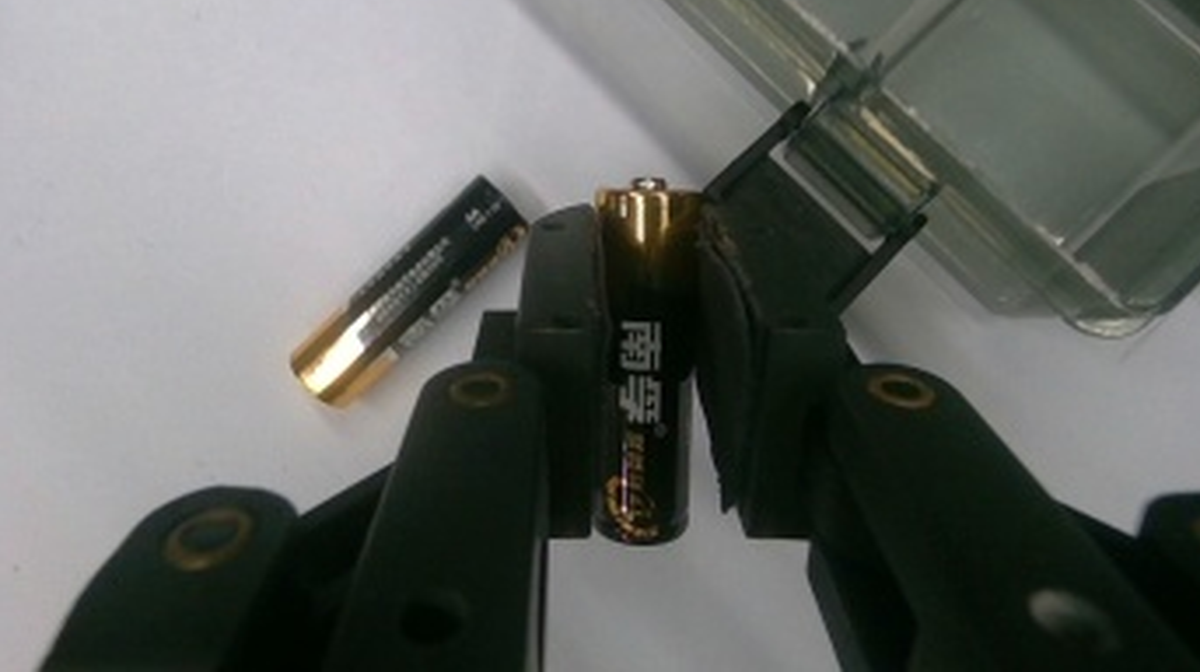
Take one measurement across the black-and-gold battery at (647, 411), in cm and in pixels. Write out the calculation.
Real size ≈ 4.7 cm
Opposite edges: (647, 180), (647, 544)
Apparent size = 544 - 180 = 364 px
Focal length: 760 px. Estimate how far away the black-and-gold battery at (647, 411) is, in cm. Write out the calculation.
Depth = focal length × real size / apparent size = 760 × 4.7 / 364 = 9.8 cm
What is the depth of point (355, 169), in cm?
15.1
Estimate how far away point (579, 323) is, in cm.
7.5
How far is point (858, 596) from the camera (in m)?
0.066
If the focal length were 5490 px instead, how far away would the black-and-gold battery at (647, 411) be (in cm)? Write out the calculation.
Depth = focal length × real size / apparent size = 5490 × 4.7 / 364 = 70.9 cm
